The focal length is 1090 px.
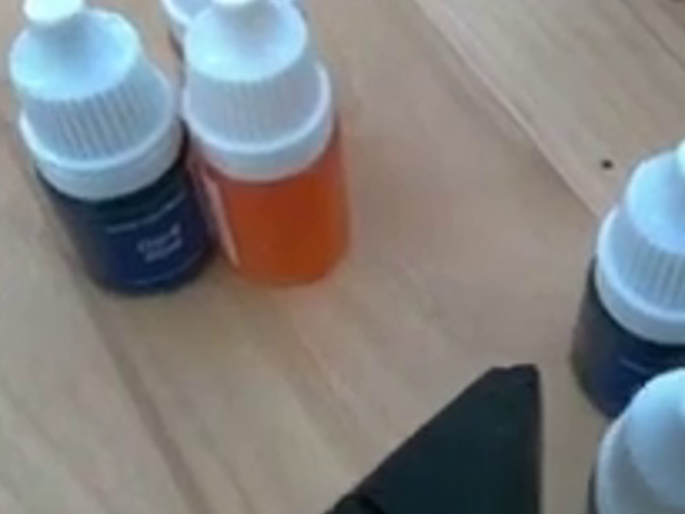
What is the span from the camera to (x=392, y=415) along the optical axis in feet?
0.474

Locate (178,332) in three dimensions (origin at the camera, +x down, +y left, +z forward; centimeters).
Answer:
(1.0, 2.1, 15.3)

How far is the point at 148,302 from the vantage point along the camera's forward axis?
15.6 cm

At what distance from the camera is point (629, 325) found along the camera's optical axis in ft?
0.396

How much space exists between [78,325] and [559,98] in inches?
3.11

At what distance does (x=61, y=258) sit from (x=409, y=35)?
64 millimetres

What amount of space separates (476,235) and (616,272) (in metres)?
0.041

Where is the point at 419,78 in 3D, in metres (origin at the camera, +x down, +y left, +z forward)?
(-0.029, -0.013, 0.175)

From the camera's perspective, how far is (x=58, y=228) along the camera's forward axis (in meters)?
0.164

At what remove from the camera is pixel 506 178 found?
0.535 ft

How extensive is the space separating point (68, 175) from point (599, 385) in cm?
6.9

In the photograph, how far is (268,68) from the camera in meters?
0.123

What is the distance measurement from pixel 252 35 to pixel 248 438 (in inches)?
2.08

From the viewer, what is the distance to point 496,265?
0.155 metres

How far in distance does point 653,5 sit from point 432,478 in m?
0.126

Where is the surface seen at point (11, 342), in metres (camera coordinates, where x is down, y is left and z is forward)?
(0.011, 0.043, 0.155)

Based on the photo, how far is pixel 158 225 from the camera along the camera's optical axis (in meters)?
0.143

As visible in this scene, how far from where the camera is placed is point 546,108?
16.9 centimetres
